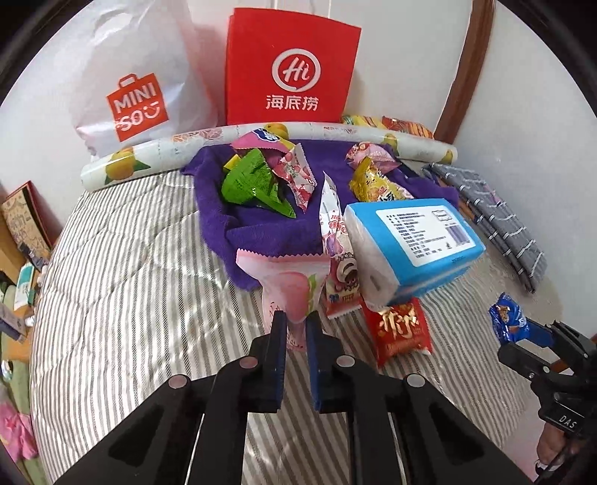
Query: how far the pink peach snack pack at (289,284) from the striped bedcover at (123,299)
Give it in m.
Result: about 0.168 metres
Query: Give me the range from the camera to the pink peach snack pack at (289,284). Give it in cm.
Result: about 11.1 centimetres
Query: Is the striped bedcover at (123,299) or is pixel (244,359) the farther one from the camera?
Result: the striped bedcover at (123,299)
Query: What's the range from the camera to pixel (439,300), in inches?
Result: about 8.2 inches
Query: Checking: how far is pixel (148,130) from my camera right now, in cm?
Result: about 25.5 centimetres
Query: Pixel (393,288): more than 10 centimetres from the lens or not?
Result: yes
